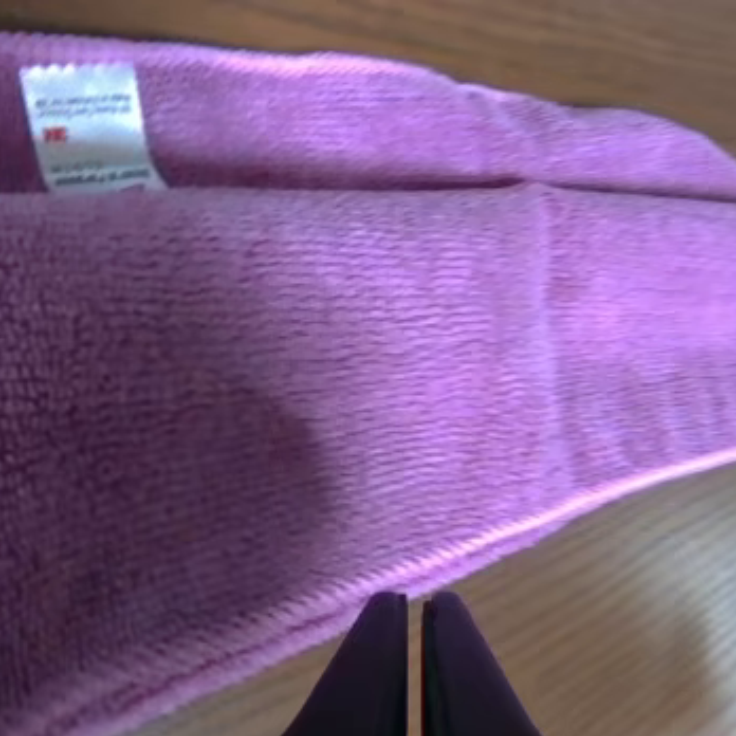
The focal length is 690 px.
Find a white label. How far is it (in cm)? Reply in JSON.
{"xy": [81, 98], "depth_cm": 12.3}
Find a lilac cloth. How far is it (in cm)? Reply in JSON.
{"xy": [166, 415], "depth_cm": 9.9}
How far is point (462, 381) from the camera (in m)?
0.14
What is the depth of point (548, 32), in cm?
22.5
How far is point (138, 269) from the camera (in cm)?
9.7
